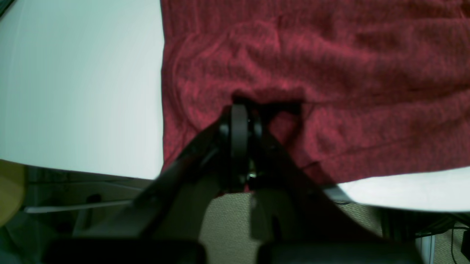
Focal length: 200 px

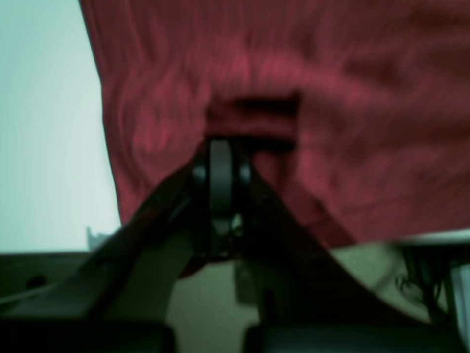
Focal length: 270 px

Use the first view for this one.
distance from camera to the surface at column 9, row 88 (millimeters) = 180
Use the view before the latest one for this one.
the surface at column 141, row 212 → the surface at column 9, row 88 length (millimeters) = 233
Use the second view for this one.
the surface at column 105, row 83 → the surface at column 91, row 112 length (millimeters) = 19
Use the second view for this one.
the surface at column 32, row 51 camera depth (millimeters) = 163
